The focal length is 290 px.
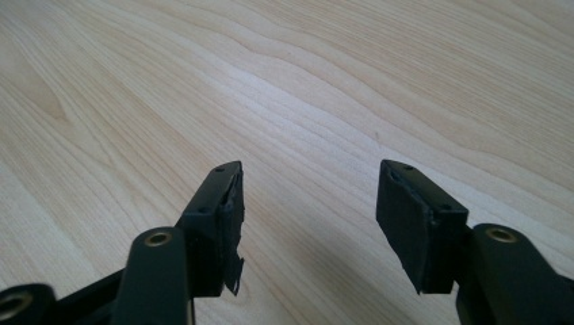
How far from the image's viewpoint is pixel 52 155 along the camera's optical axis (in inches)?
6.50

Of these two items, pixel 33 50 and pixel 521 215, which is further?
pixel 33 50

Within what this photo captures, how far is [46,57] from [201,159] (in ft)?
0.465

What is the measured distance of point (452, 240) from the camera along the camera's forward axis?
69 millimetres

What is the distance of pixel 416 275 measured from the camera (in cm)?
7.5

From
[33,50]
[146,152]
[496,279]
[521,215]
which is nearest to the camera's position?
[496,279]

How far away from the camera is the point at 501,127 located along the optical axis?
0.153 metres

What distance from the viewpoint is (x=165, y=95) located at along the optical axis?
177 millimetres

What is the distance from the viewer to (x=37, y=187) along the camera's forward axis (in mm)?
157

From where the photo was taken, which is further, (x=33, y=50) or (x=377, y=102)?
(x=33, y=50)

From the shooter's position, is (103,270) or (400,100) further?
(400,100)

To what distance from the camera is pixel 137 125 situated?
0.556ft

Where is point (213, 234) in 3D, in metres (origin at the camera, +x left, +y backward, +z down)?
(0.017, -0.070, 0.017)

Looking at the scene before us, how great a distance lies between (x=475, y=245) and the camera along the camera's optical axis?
0.211 feet

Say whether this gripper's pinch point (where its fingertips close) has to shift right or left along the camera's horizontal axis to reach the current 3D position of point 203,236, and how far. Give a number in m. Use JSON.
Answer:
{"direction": "left", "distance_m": 0.029}

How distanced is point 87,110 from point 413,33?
0.207 m

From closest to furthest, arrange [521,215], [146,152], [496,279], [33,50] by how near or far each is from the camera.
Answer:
1. [496,279]
2. [521,215]
3. [146,152]
4. [33,50]

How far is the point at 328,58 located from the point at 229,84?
2.45 inches

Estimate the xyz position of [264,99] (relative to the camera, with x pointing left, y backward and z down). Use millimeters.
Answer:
(12, -171, -37)

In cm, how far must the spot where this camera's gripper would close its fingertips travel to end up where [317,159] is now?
4.3

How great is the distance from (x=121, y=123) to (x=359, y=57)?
147mm

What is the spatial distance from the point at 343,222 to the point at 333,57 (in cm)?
10.2

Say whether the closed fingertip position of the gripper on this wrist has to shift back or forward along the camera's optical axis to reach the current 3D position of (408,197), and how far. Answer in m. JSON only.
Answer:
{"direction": "back", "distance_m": 0.033}

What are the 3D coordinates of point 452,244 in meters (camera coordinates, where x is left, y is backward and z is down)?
(-0.040, -0.070, 0.019)

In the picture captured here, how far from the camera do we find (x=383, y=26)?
0.188m

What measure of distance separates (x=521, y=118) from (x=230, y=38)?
0.176 m

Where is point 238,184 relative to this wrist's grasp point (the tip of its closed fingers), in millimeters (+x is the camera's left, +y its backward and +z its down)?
(24, 20, -2)
